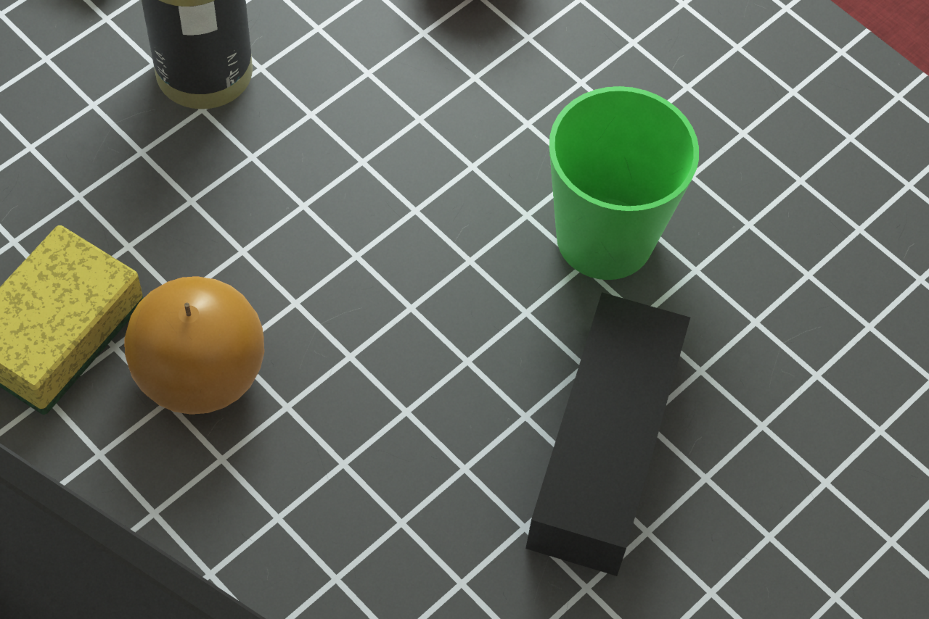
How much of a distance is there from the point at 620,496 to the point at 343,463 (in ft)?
0.50

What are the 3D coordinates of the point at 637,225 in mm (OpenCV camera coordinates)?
(93, -45, 935)

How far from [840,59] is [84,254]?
0.48m

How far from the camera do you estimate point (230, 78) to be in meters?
1.03

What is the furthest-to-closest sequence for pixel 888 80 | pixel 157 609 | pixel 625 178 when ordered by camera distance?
pixel 888 80 > pixel 625 178 > pixel 157 609

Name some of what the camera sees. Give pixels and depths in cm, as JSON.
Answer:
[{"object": "cup", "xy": [618, 169], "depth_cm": 100.6}, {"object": "sponge", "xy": [60, 316], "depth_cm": 94.1}]

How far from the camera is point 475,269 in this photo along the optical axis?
100.4 centimetres

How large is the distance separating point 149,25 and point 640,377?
1.136 feet

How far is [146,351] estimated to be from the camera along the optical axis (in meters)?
0.90

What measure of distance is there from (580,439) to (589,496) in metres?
0.03

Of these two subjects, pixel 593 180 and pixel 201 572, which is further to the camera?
pixel 593 180

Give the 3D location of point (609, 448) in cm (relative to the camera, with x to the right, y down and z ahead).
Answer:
(7.5, 7.2, 90.8)

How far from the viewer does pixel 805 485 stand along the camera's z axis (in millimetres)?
946

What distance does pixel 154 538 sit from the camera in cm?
91.6

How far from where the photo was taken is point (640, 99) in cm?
95.8

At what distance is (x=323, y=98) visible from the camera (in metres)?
1.06

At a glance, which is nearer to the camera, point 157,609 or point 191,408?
point 157,609

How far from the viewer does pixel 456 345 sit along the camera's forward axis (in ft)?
3.21
